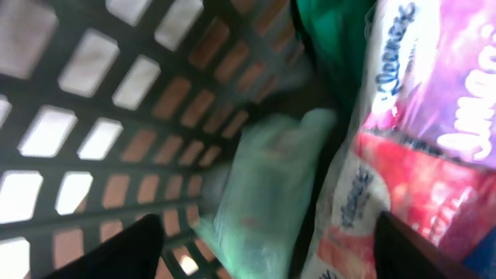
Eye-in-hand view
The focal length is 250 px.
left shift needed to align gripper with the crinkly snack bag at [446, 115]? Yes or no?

No

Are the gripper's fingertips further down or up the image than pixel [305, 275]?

Up

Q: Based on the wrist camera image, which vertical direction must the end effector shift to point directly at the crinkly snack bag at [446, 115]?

Up

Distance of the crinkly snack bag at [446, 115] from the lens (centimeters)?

7.2 cm

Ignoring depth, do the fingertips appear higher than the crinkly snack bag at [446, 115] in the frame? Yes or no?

No

